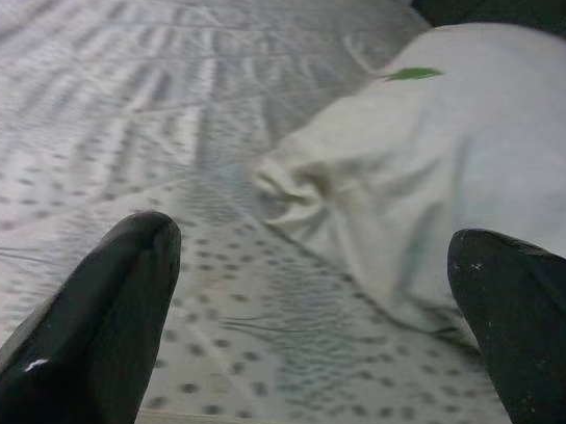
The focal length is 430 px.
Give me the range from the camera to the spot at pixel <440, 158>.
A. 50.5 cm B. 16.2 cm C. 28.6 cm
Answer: C
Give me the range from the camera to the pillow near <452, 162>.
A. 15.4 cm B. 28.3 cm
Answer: B
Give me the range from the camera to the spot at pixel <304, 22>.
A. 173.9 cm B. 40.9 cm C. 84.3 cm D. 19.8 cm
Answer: C
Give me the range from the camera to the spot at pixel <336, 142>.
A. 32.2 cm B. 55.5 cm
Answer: A
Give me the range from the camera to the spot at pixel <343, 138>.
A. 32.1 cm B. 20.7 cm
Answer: A
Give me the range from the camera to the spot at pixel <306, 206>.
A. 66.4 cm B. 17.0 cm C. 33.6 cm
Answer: C
